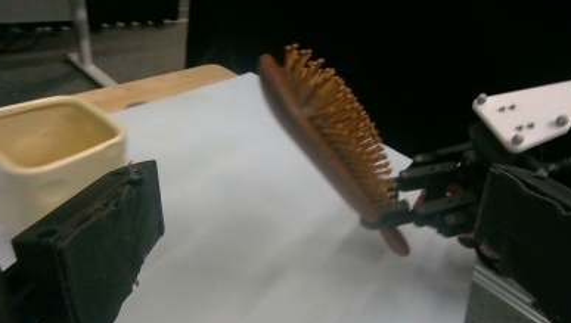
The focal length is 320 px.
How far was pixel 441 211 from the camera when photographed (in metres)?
0.245

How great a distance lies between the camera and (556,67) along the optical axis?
83.8 cm

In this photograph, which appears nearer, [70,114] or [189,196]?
[70,114]

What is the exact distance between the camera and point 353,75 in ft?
3.827

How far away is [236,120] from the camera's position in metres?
0.513

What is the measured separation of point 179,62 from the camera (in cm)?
198.0

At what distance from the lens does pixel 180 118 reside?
479 millimetres

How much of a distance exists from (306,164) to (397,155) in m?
0.188

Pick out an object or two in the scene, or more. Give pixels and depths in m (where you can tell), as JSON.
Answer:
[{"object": "cup", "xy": [43, 143], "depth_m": 0.270}, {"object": "hairbrush", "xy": [323, 133]}]

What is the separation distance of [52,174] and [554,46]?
1100 mm

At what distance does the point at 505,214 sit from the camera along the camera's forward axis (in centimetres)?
7.8

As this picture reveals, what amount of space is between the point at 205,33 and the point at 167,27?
3.584 feet

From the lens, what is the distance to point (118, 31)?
210.1cm

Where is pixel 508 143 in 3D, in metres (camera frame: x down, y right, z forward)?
(-0.012, 0.155, 0.220)

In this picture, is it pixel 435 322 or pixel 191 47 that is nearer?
pixel 435 322

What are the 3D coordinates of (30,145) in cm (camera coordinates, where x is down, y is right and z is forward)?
(-1.3, -21.0, 26.4)

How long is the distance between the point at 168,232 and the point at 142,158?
0.119 meters

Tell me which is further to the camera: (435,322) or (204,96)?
(204,96)
